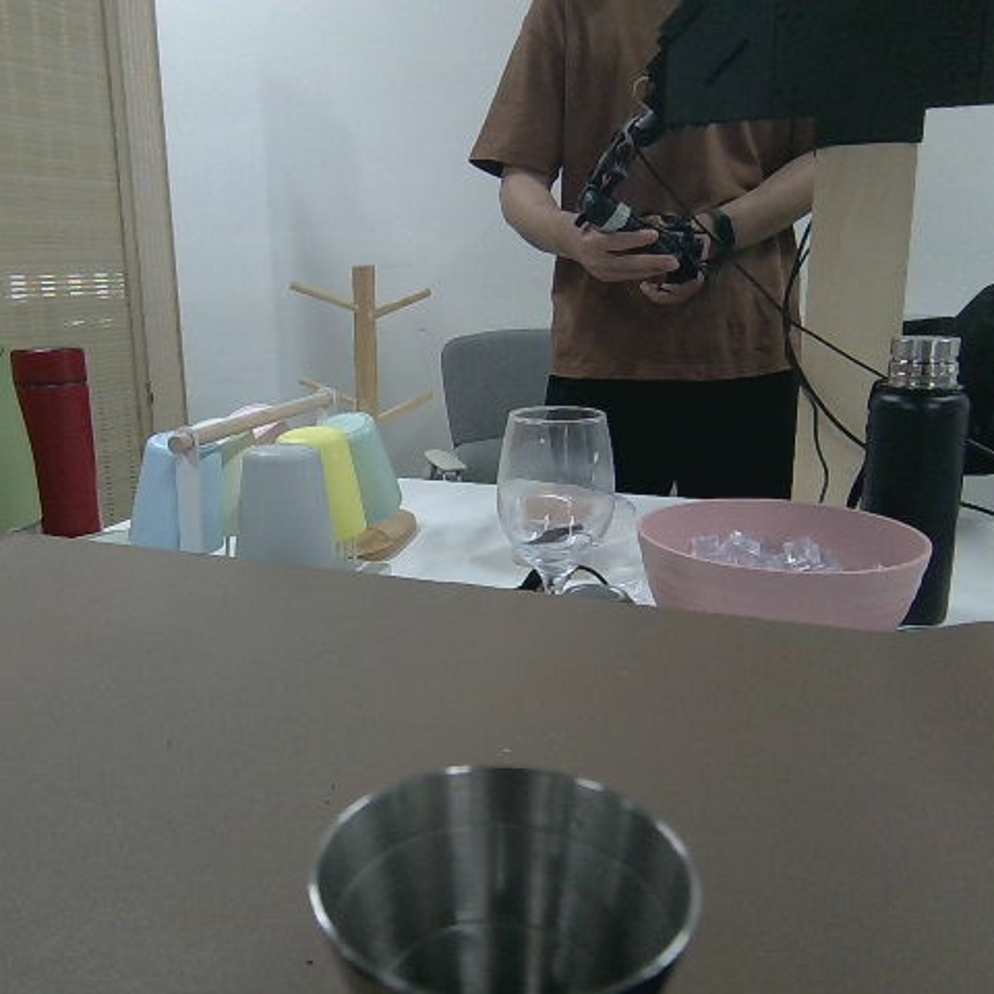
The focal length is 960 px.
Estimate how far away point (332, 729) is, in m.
0.401
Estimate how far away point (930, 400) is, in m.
0.728
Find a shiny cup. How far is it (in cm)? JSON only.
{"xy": [471, 879], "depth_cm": 14.1}
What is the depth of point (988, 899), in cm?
28.5
